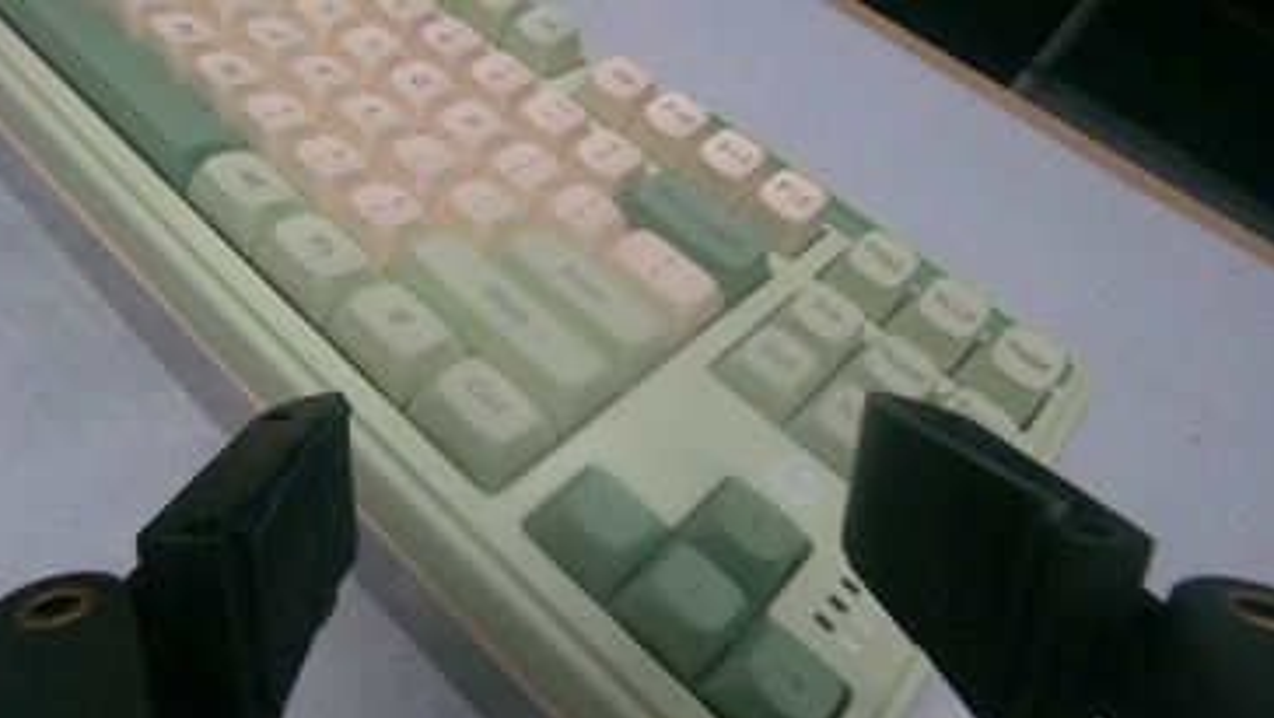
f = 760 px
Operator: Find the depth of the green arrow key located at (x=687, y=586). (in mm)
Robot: approximately 121 mm
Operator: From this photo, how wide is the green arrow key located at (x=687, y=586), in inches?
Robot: approximately 0.7 in
